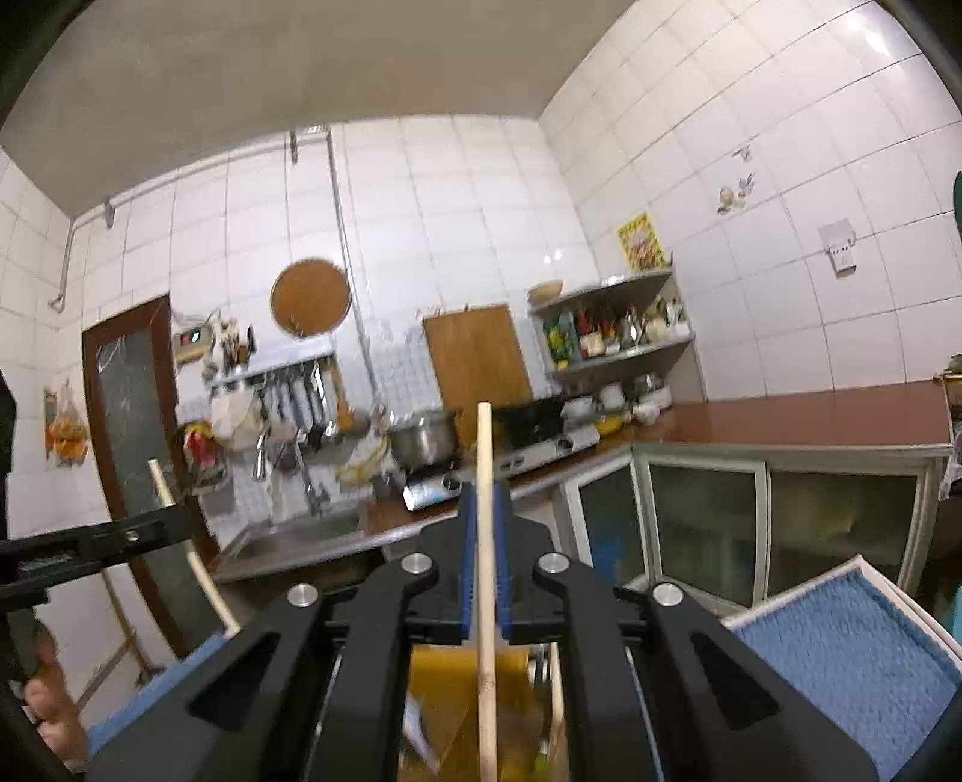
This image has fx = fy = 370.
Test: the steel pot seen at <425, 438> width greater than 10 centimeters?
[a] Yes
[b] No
[a]
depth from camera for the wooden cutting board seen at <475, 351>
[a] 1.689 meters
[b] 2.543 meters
[a]
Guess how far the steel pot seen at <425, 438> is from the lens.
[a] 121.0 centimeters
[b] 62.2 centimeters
[a]
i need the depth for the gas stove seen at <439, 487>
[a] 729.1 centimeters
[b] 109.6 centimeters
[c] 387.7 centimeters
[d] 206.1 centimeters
[b]
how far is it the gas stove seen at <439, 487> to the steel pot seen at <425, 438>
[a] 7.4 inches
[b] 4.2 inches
[a]
